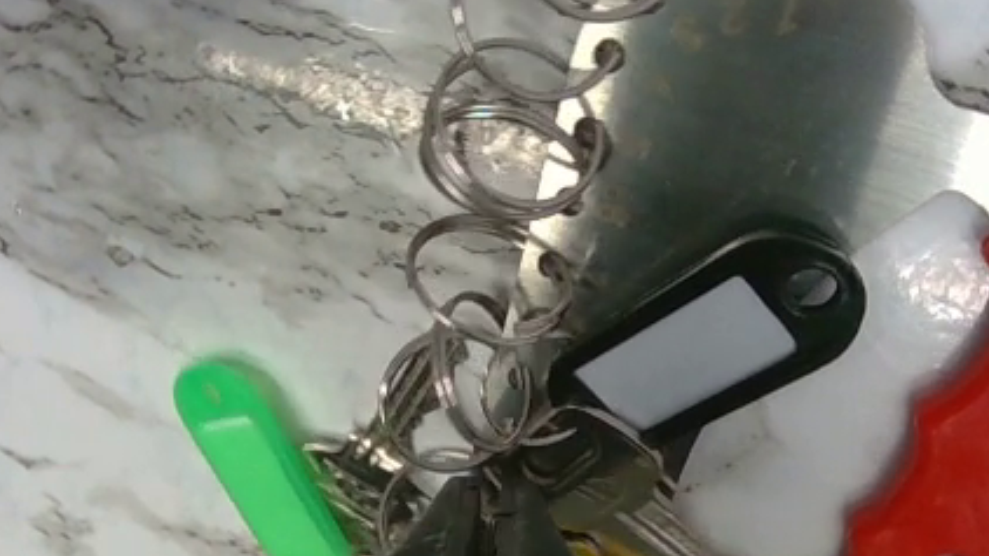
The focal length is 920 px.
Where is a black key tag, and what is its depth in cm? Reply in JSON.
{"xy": [767, 310], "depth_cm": 12.2}
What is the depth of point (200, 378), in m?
0.16
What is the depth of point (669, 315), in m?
0.13
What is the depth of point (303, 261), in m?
0.15
